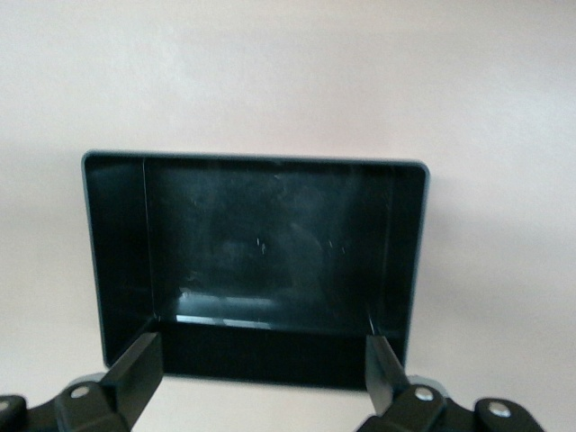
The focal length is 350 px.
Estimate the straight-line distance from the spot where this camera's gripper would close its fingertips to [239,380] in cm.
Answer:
23.6

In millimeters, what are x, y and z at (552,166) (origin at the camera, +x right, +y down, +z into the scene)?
(296, -57, 390)

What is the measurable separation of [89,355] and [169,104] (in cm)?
36.9

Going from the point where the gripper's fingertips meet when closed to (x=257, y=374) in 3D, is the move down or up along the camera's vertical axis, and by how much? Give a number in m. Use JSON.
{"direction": "down", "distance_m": 0.111}

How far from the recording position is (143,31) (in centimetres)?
39.2

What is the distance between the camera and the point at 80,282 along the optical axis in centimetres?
46.9

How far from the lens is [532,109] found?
378 millimetres

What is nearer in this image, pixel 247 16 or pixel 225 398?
pixel 247 16

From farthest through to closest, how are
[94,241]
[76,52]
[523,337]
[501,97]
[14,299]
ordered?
[14,299] > [523,337] > [76,52] > [501,97] > [94,241]

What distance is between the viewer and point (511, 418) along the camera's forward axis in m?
0.092

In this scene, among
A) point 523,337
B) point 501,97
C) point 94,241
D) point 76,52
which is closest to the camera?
point 94,241

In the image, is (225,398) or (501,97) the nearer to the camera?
(501,97)

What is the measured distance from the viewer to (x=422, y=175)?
35.6 cm

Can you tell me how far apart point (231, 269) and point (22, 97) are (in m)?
0.330

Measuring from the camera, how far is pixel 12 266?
0.471 meters

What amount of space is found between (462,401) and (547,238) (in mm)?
240

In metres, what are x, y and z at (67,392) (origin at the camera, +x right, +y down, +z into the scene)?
(-0.067, 0.052, 0.103)

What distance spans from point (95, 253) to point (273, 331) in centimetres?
22.9

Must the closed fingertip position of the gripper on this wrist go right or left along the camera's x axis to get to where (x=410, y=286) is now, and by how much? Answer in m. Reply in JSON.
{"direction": "right", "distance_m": 0.134}

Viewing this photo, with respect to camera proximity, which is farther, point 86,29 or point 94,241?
point 86,29

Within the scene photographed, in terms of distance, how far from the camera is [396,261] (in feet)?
1.302

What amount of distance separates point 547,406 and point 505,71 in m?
0.426

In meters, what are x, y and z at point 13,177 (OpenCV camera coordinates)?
(-0.356, -0.051, 0.443)

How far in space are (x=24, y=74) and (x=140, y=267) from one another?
27.0 cm

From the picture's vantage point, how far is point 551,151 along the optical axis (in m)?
0.386

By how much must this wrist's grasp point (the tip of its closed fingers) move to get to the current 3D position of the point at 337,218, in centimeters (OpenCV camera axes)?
(6.7, -5.9, 25.6)

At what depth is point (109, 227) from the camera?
36.6 cm
